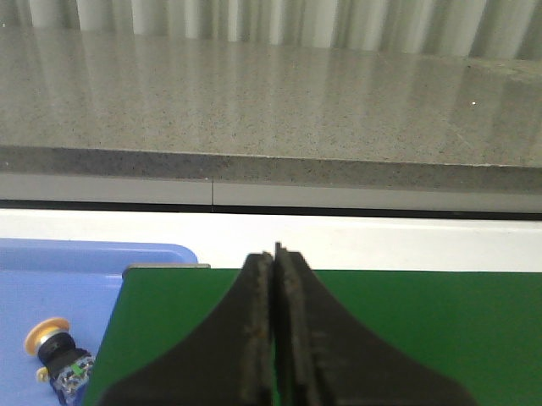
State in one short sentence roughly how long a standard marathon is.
A standard marathon is about 42.2 kilometres long.
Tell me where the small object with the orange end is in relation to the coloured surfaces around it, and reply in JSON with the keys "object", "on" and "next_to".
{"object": "small dark object with an orange end", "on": "blue surface", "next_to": "green surface"}
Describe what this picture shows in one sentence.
A dark, blurry gripper is in front of a green surface, with a blue area holding a small dark and orange object at the left and a speckled grey-brown counter behind.
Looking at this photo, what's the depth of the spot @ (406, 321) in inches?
around 14.0 inches
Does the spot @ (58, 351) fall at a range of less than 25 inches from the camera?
yep
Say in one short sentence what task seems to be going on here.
A gripper seems to be working over a green surface near a blue tray, but the exact task isn't clear.
